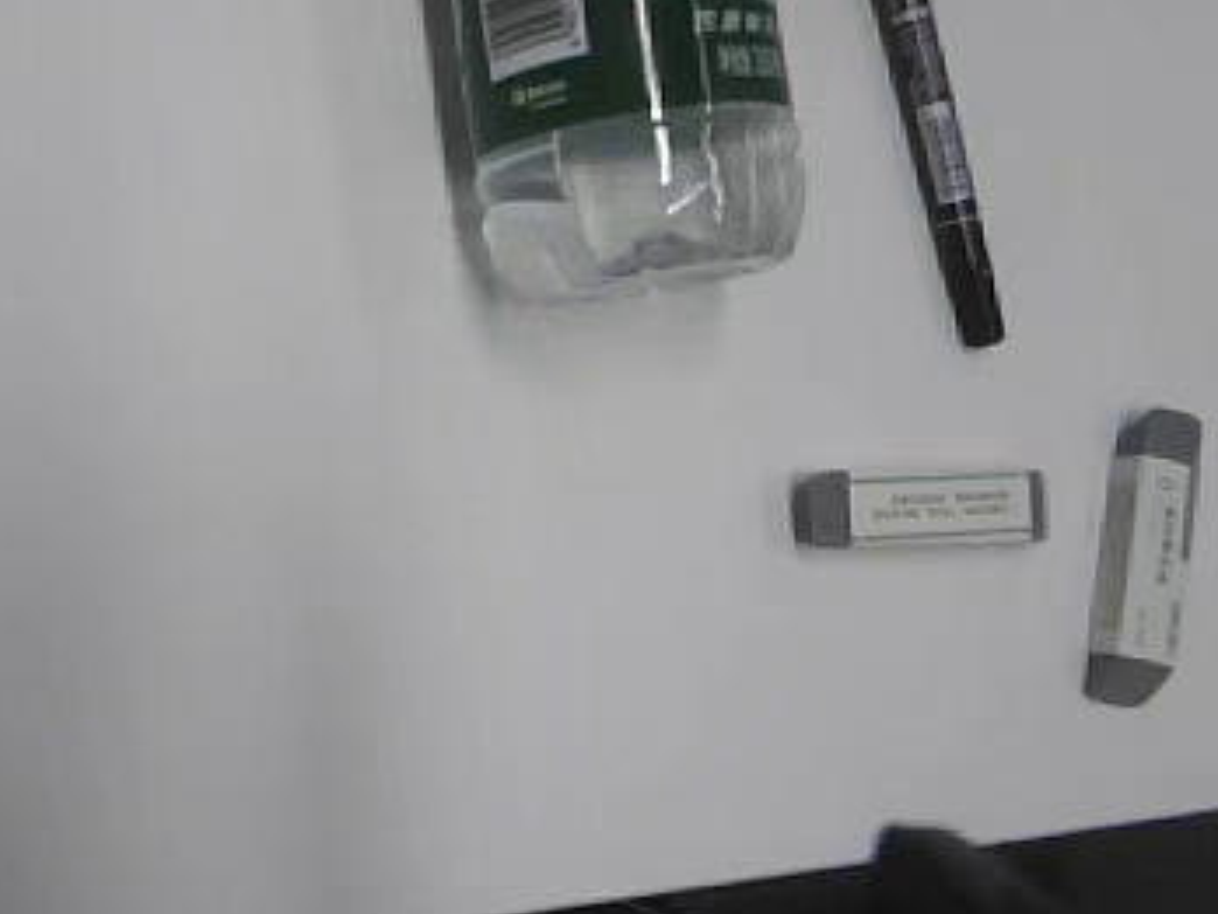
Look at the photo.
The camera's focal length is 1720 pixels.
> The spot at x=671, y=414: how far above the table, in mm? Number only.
0
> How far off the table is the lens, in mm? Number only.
309
